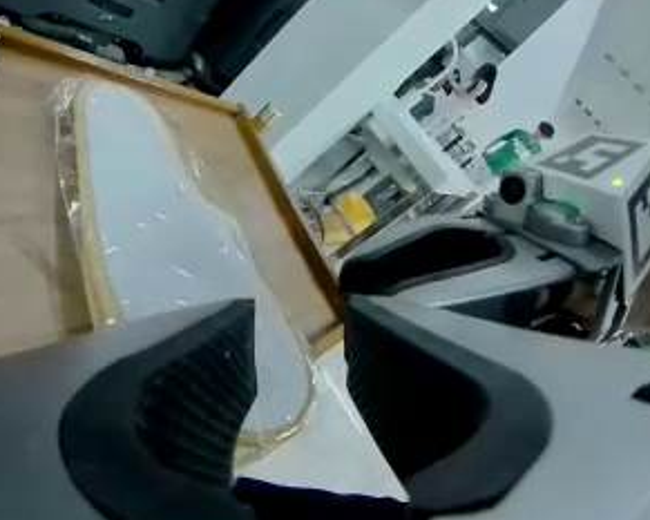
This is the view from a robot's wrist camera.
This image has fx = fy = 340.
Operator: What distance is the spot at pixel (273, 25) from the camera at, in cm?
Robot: 86.0 centimetres
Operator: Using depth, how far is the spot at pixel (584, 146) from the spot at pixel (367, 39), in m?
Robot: 0.560 metres
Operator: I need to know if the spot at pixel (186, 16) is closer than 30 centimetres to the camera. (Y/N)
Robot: N
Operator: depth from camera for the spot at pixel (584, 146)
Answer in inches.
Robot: 7.4 inches
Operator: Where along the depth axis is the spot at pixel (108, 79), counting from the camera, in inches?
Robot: 9.2 inches
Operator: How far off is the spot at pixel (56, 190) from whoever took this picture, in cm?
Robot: 17.6 centimetres
